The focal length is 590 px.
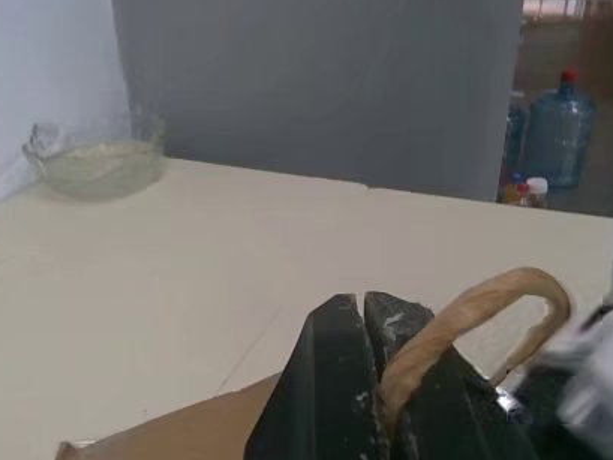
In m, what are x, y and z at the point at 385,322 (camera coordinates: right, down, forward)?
(0.010, 0.012, 0.075)

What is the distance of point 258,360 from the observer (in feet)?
1.353

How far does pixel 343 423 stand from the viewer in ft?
0.199

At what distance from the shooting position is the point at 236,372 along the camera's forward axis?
1.321ft

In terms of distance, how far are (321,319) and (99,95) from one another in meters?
0.766

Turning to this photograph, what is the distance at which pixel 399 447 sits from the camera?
0.197ft

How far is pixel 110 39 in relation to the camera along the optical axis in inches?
30.47

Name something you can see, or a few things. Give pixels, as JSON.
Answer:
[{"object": "cord handle", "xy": [478, 322]}]

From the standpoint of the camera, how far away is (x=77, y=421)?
36.8cm

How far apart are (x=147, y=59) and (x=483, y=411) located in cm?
79.2

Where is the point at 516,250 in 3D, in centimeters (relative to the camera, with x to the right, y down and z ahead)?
(18.4, 1.9, 51.6)

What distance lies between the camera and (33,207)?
2.147ft

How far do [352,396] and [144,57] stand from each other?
0.789m

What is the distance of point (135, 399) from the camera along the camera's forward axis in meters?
0.384
